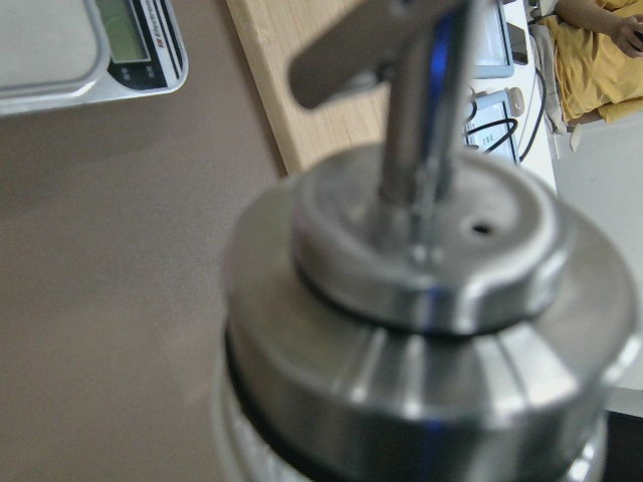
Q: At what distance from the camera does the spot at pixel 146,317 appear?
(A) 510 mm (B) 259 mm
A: (B) 259 mm
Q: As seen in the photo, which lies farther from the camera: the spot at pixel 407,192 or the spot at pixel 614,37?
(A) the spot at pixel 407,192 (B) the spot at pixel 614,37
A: (B) the spot at pixel 614,37
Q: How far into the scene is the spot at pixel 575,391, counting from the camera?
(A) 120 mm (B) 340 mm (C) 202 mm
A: (A) 120 mm
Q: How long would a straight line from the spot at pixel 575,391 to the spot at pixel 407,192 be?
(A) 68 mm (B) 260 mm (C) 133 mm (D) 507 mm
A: (A) 68 mm
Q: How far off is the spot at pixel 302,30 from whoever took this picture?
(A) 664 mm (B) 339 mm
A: (B) 339 mm
